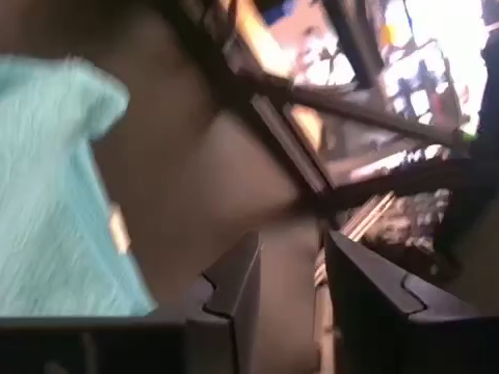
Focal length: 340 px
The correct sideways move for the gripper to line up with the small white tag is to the left.
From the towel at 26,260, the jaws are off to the right as seen in the photo.
